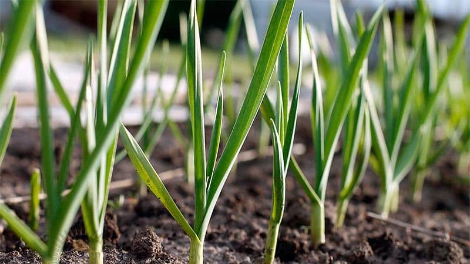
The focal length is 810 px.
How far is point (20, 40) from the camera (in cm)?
44.1
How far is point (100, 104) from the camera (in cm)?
51.1
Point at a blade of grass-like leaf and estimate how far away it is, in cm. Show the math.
Location: (345, 97)
Edges: (321, 196), (382, 5)
Span in pixels = √((382 − 321)² + (196 − 5)²) = 201 px
True span ≈ 16.1 cm
Distance from the camera = focal length × true span ÷ span in pixels = 810 × 16.1 ÷ 201 = 64.9 cm
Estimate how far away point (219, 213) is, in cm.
75.8
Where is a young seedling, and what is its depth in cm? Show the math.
Location: (331, 127)
Edges: (314, 246), (380, 7)
Span in pixels = √((380 − 314)² + (246 − 7)²) = 248 px
True span ≈ 19.8 cm
Distance from the camera = focal length × true span ÷ span in pixels = 810 × 19.8 ÷ 248 = 64.7 cm
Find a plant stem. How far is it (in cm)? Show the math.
Location: (317, 224)
Edges: (316, 247), (317, 202)
Span in pixels = √((317 − 316)² + (247 − 202)²) = 45 px
True span ≈ 3.7 cm
Distance from the camera = focal length × true span ÷ span in pixels = 810 × 3.7 ÷ 45 = 66.6 cm
